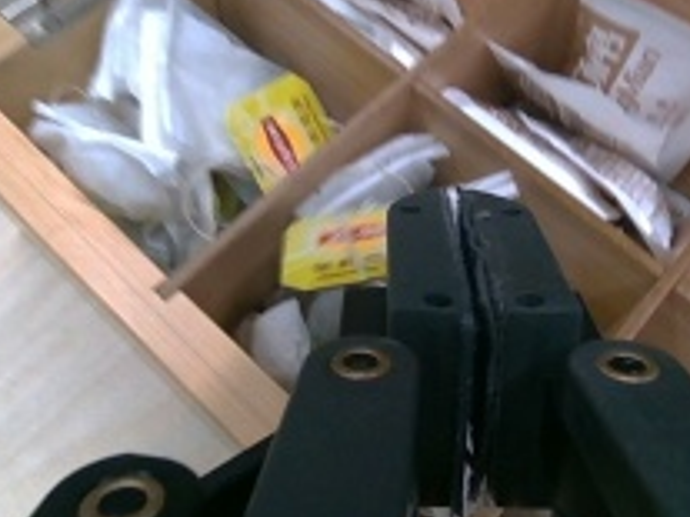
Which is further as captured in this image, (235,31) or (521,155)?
(235,31)

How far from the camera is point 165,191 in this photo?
6.07 inches

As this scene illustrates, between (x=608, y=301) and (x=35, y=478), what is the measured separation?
0.154 meters

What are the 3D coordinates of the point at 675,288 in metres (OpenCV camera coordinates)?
(0.067, 0.006, 0.142)

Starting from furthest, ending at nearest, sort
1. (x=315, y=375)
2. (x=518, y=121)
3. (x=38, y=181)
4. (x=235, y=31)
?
(x=235, y=31) → (x=518, y=121) → (x=38, y=181) → (x=315, y=375)

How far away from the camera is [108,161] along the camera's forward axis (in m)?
0.152

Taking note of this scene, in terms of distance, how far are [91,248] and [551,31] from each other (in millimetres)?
131

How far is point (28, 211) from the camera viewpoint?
0.484ft

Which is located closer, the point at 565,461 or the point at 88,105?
the point at 565,461

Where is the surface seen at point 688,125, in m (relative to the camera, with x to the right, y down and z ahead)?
(0.093, -0.036, 0.188)

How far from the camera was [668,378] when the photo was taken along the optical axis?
0.070 m

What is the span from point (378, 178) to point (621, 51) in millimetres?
79

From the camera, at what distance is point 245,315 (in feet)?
0.521

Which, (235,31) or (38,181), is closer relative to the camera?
(38,181)

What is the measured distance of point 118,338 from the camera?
215 mm

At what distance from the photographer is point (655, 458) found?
60 millimetres

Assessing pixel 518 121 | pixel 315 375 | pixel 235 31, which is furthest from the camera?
pixel 235 31

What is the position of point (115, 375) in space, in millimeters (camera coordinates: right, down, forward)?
(-64, 33, 210)

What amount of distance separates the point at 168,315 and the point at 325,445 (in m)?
0.082

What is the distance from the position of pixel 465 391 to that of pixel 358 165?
84 mm

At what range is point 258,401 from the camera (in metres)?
0.132

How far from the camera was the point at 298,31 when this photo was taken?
17.9 centimetres
